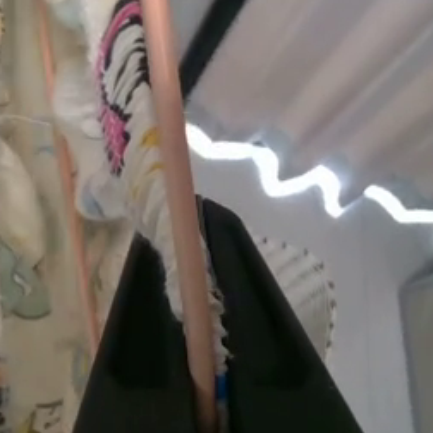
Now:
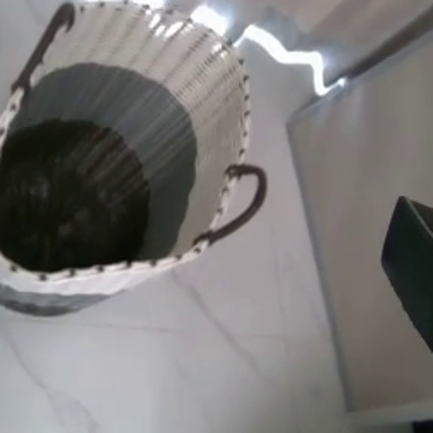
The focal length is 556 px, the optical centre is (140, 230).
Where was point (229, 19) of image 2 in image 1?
[345, 183]
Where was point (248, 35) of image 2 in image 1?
[367, 194]
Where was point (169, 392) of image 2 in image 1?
out of view
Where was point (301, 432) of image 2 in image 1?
out of view
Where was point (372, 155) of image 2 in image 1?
out of view
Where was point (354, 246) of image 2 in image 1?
out of view
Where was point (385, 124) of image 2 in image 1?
out of view
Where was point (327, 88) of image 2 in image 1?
out of view
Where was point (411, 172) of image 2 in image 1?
out of view
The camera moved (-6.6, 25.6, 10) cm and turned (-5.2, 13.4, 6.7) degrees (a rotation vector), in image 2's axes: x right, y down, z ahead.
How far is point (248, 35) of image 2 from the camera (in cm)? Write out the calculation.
Same point in image 1: (367, 194)
Lens distortion: small
Without the rotation = (367, 194) rotated by (5.2, -13.4, -6.7) degrees = (220, 129)
Disparity in y = 129 - 35 = 94 px
Pixels from centre = 129 - 230 = -101 px
Depth = (focal length × move down - pixels from centre × move ahead) / disparity = (556 × 25.6 - (-101) × 10) / 94 = (14233.6 - (-1010)) / 94 = 15243.6 / 94 = 162.2 cm
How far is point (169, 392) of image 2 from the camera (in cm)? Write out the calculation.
Same point in image 1: out of view, so can't triangulate
Estimated depth ≈ 113.9 cm
